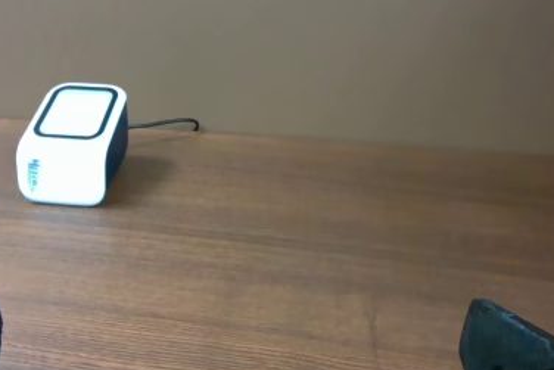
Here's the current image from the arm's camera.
Do we move right or left to line up with the white barcode scanner? Use a full sentence. Answer: The lateral correction needed for the white barcode scanner is to the left.
Along the approach direction, how far must the gripper still advance to reach the white barcode scanner? Round it. Use a full sentence. Answer: Counting only the direction the gripper points, the white barcode scanner is ahead of the jaw tips by 34 cm.
